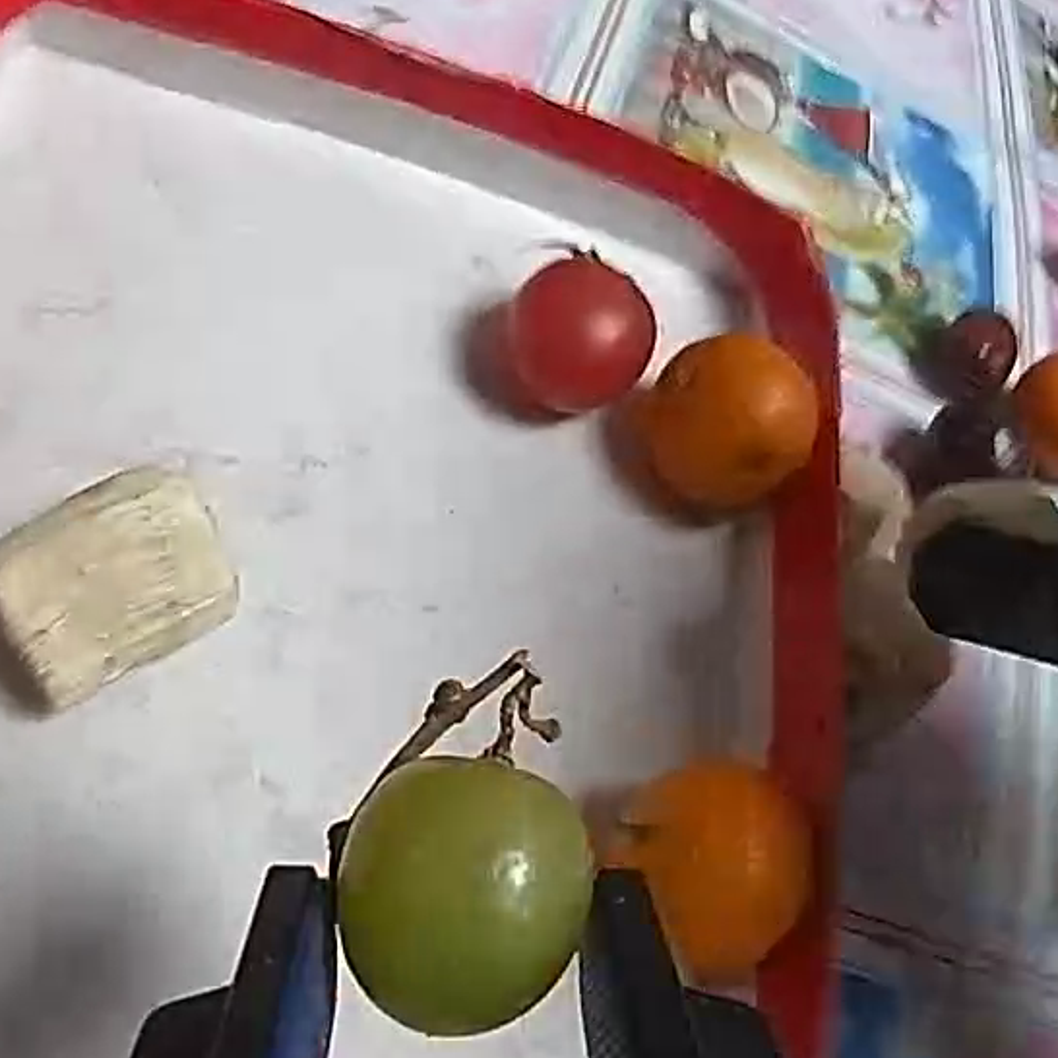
Reading this photo right to left, which comes first, the pale cut chunk or the red tomato seen at (x=574, y=334)? -> The red tomato.
If both were identical tools, which would look smaller to this wrist camera, the pale cut chunk or the green grape seen at (x=464, y=902)? -> The pale cut chunk.
Which way, left or right in the camera's view, would the pale cut chunk move if kicked on the side turned toward the green grape seen at (x=464, y=902)? -> Left.
With view-space z negative in front of the camera, would the green grape seen at (x=464, y=902) or the orange seen at (x=731, y=417) have a z of smaller magnitude? Answer the green grape seen at (x=464, y=902) or the orange seen at (x=731, y=417). -> The green grape.
